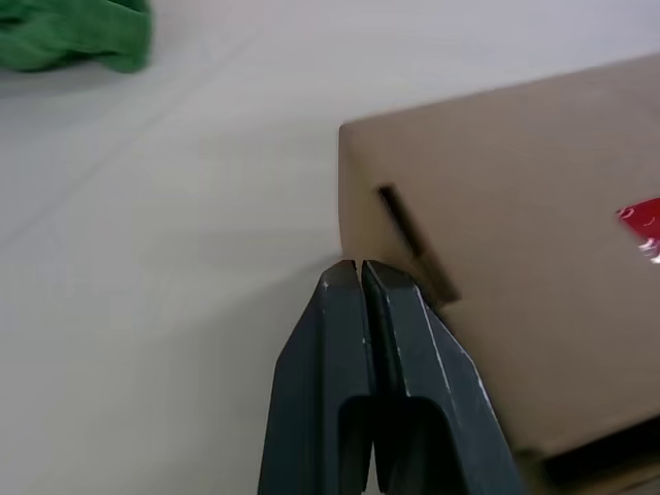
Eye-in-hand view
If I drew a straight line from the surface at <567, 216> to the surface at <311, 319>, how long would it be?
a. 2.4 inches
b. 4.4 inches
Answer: a
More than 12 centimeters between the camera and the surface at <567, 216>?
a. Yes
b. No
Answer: b
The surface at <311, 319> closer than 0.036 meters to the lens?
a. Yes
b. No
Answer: b
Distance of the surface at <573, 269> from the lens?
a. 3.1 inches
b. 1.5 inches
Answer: a
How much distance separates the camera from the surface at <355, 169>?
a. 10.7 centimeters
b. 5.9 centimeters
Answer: a
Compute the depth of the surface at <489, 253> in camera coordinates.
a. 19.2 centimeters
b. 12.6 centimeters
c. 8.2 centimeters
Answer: c
